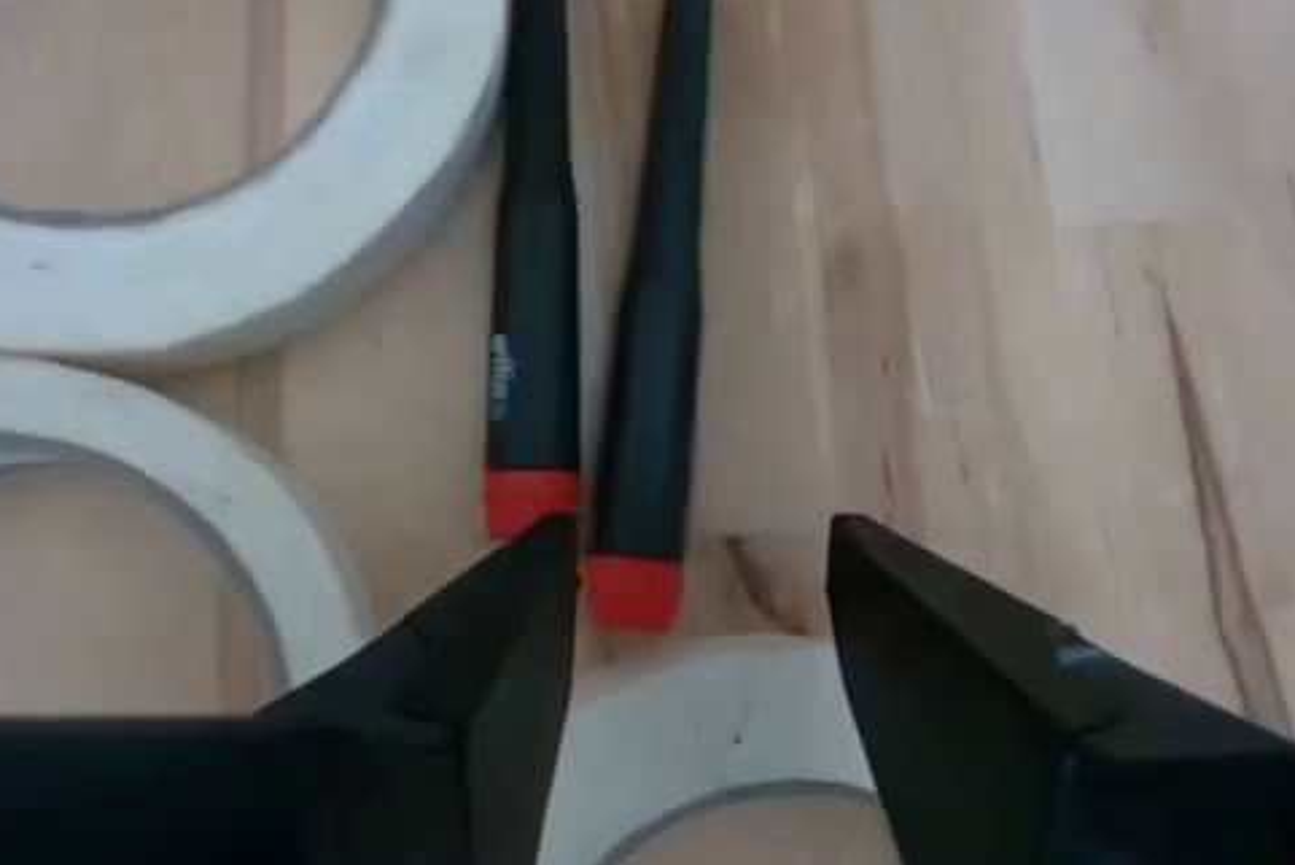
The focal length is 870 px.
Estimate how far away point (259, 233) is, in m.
0.12
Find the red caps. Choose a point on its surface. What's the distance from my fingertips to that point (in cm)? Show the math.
Where the fingertips would meet: pixel (707, 540), depth ~ 10.9 cm
Red caps: pixel (625, 588), depth ~ 12.2 cm
Ahead = object depth - fingertip depth = 12.2 - 10.9 = 1.3 cm
Right of the fingertips ~ -1.0 cm
Down from the fingertips ~ 0.9 cm
Straight-line distance = sqrt(ahead**2 + right**2 + down**2) = sqrt(1.3**2 + (-1.0)**2 + 0.9**2) = 1.9 cm
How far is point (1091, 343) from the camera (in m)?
0.15
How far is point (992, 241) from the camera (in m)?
0.15
